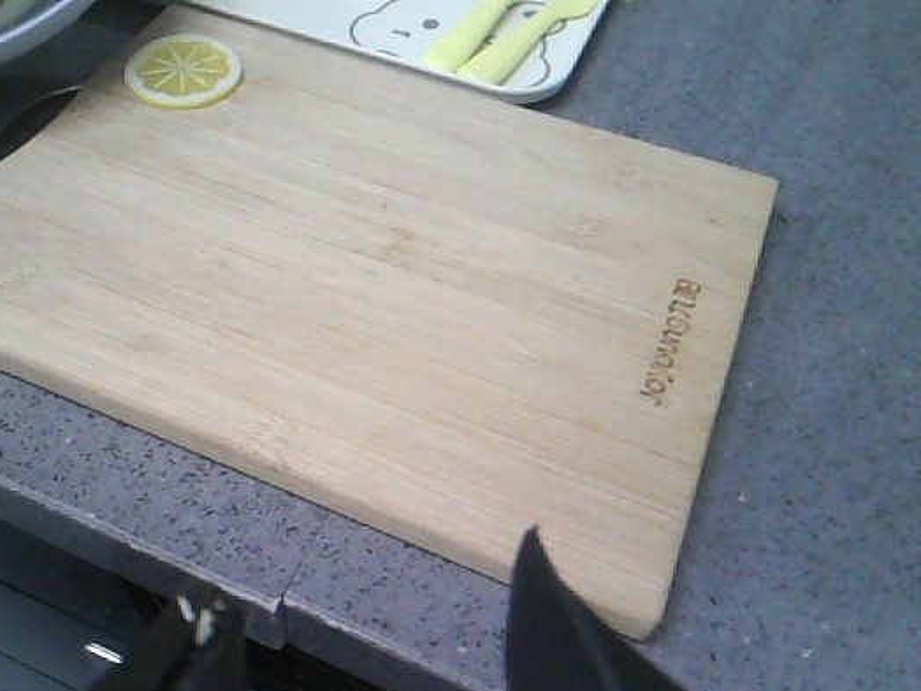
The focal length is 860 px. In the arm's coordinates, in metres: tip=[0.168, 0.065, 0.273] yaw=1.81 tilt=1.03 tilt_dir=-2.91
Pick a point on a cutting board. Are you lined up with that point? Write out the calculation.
Cutting board: at (442, 308)
Where the gripper would land if it went straight down: below the image
Offset right in the image ≈ 0.033 m
Offset up in the image ≈ 0.198 m
Image right, in the arm's axes = (cos(yaw), sin(yaw)) = (cos(1.81), sin(1.81)) = (-0.237, 0.972)
Image up, in the arm's axes = (-sin(yaw), cos(yaw)) = (-0.972, -0.237)
Move = offset right × image right + offset up × image up = 0.033 × (-0.237, 0.972) + 0.198 × (-0.972, -0.237) = (-0.200, -0.015) m
Target = tip + move = (0.168, 0.065) + (-0.200, -0.015) = (-0.032, 0.050) m
Distance to move = √((-0.200)² + (-0.015)²) = 0.201 m
Lined up (within 0.02 m)? 0.201 ≥ 0.02, so no
